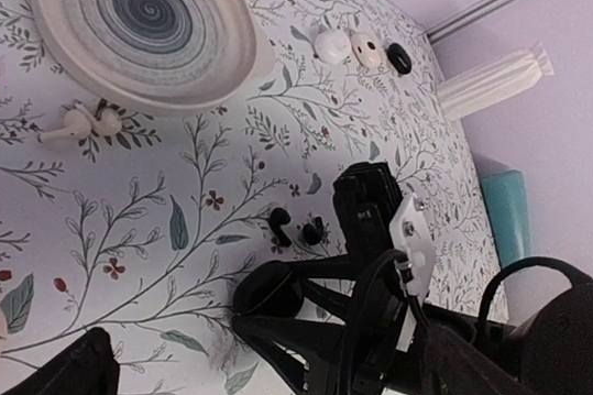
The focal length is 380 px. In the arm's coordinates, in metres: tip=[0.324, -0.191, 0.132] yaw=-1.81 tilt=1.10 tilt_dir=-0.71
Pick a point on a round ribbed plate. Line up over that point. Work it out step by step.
Round ribbed plate: pixel (143, 17)
Where the gripper would land: (113, 336)
Error right in the image ≈ -0.023 m (as if seen from straight overhead; perspective puts the point's pixel right of the landing spot)
Error up in the image ≈ 0.213 m
Image right, in the arm's axes = (cos(yaw), sin(yaw)) = (cos(-1.81), sin(-1.81)) = (-0.237, -0.972)
Image up, in the arm's axes = (-sin(yaw), cos(yaw)) = (0.972, -0.237)
Move = error right * image right + error up * image up = -0.023 * (-0.237, -0.972) + 0.213 * (0.972, -0.237) = (0.212, -0.028) m
Target = tip + move = (0.324, -0.191) + (0.212, -0.028) = (0.536, -0.219) m
Distance to move = sqrt(0.212^2 + (-0.028)^2) = 0.214 m
Already lined up (within 0.02 m)? 0.214 >= 0.02, so no
